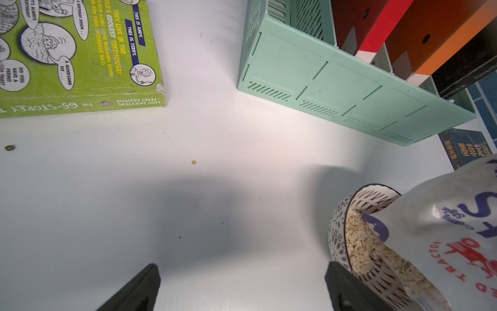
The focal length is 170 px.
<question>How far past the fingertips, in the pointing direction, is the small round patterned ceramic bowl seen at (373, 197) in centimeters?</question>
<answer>10.3</answer>
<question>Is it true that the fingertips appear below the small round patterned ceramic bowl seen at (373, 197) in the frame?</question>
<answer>Yep.</answer>
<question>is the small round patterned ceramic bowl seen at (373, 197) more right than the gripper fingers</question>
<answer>Yep.</answer>
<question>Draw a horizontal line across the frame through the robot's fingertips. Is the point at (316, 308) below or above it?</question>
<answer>Below.</answer>
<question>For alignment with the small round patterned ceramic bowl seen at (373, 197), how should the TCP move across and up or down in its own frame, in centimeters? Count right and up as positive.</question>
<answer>[15.2, -3.3]</answer>
